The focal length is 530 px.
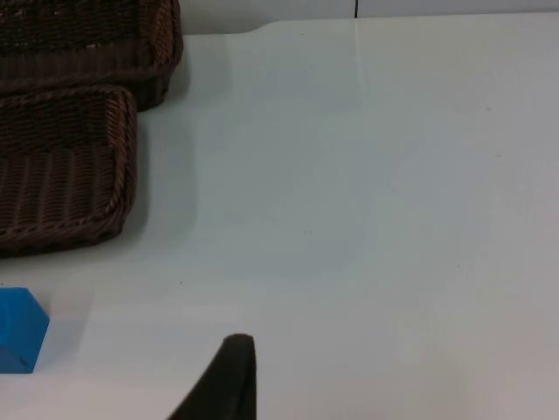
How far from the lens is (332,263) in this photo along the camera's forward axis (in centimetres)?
46.8

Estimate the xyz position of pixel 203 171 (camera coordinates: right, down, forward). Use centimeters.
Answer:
(-7.7, -5.5, 55.1)

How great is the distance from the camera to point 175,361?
0.42 metres

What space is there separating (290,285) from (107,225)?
6.32 inches

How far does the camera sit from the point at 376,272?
461 mm

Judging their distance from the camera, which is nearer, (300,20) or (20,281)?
(20,281)

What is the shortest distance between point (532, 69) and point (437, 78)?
0.11 metres

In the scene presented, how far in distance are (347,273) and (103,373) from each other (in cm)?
21.3

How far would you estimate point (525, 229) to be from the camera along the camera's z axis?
1.584ft

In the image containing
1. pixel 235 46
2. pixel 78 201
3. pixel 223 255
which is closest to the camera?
pixel 223 255

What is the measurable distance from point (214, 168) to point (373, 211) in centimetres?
17.0

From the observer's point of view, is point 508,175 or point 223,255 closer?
point 223,255

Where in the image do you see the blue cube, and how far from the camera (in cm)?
(17, 331), 39.5 cm

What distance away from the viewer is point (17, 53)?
68.0 centimetres

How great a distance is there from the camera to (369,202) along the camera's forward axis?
1.681 feet

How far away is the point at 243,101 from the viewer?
62.3 centimetres

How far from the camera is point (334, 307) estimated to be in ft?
1.44

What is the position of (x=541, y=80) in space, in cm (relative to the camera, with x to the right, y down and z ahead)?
(30.4, -16.8, 62.2)
